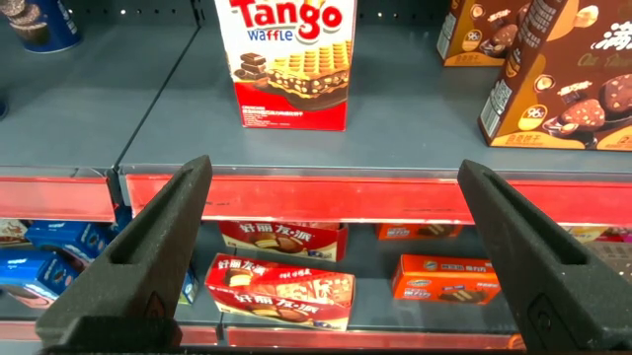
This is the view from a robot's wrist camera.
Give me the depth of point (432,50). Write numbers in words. seventeen inches
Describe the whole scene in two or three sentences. Two grey shelves with red front edges hold colorful snack boxes, including a red and white Tango Waffle box standing on the upper shelf and brown boxes to its right. The lower shelf has red boxes near the middle, orange-red ones further right and blue packages on the left. Two dark gripper fingers reach in from the bottom of the view.
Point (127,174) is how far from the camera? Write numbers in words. eleven inches
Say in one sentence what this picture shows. A gripper with two dark fingers is in front of grey store shelves with red front edges, which hold boxes of packaged snacks.
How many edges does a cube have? A cube has 12 edges.
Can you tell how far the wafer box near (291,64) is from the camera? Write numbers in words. eleven inches
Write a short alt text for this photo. Gripper facing shelves of boxed snacks
